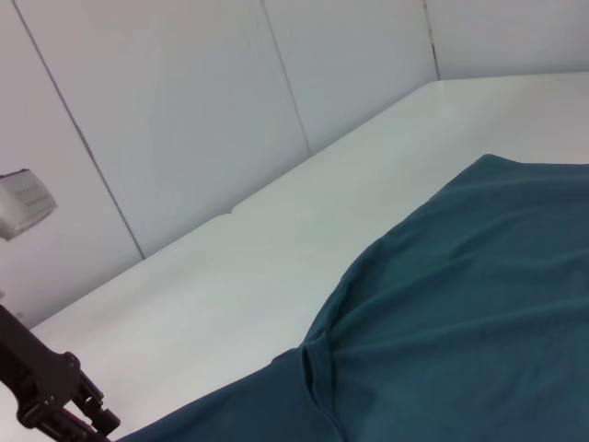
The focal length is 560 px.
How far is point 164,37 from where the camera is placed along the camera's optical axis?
2.884ft

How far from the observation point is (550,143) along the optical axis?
798 mm

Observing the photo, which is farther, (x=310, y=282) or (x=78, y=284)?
(x=78, y=284)

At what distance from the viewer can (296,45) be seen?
1.039m

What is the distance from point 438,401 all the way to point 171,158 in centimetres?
62.7

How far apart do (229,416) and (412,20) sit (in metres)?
0.982

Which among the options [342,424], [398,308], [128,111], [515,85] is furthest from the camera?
[515,85]

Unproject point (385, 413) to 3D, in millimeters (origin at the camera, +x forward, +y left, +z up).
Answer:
(449, -68, -153)

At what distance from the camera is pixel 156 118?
893 mm

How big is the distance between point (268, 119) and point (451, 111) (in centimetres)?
34.4

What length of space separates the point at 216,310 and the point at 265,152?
0.425 m

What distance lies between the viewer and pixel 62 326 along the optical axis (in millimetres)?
785

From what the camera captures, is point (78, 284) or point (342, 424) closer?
point (342, 424)

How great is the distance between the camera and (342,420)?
0.455 m

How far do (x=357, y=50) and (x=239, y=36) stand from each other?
0.916 ft

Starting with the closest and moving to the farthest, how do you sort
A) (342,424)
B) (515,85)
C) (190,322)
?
(342,424) < (190,322) < (515,85)

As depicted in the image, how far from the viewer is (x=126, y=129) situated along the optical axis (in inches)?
34.10

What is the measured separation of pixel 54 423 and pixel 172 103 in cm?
58.8

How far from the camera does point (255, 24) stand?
978mm

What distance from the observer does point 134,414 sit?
0.565 meters

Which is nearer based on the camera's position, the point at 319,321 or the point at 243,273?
the point at 319,321

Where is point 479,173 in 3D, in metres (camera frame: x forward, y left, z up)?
(0.761, -0.244, 0.066)

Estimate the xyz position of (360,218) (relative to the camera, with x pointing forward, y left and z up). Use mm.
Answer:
(786, -85, 5)
